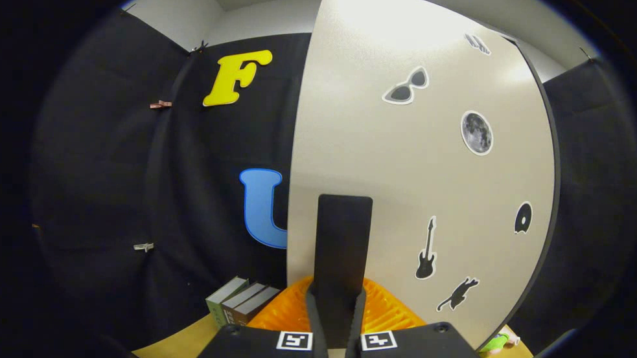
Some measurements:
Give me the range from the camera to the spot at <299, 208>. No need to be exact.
0.15 m
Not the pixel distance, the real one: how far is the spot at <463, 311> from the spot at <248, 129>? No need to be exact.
0.81 m
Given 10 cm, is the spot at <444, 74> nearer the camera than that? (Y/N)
N
